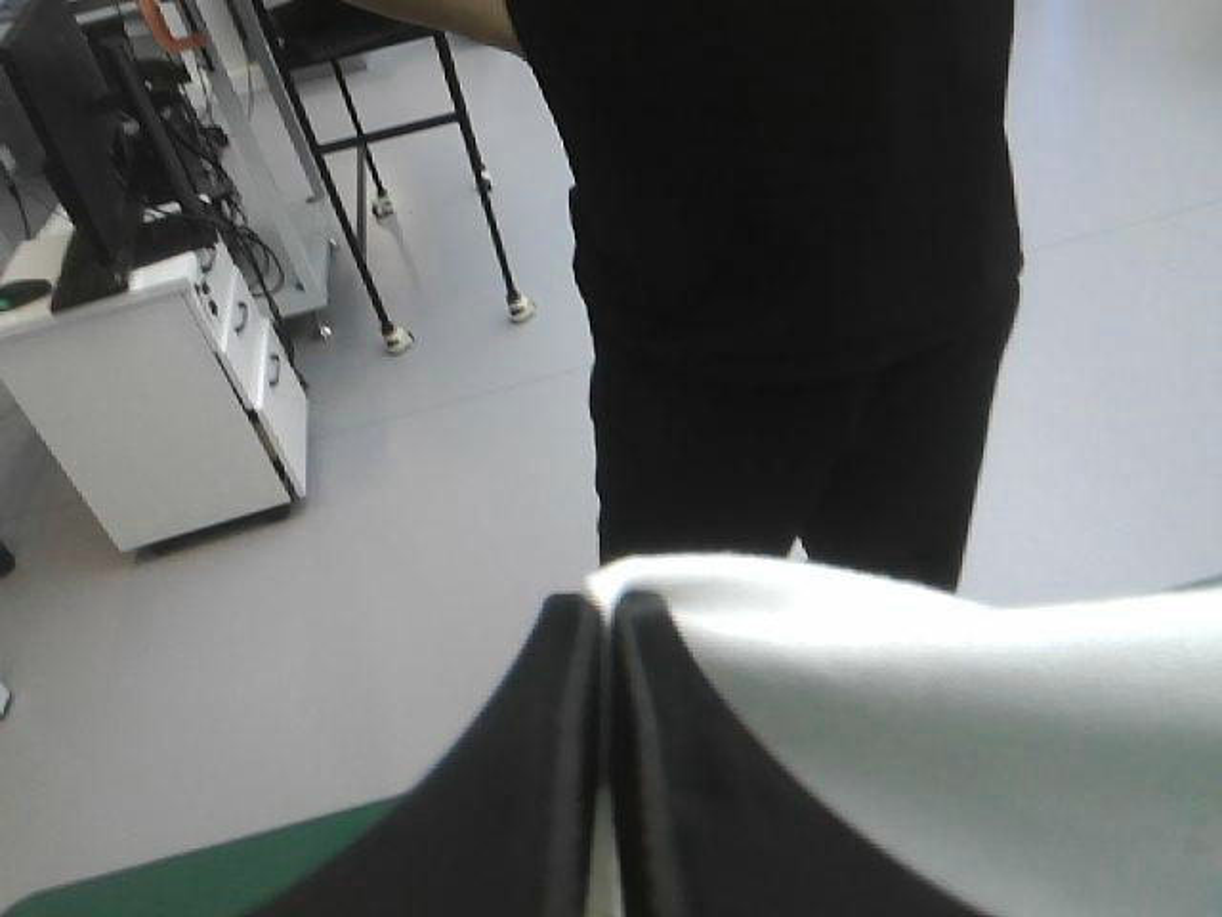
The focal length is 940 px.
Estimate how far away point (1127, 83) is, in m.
2.657
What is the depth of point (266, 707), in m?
1.608
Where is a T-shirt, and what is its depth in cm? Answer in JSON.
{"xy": [791, 163], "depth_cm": 55.0}
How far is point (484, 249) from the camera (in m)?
2.755
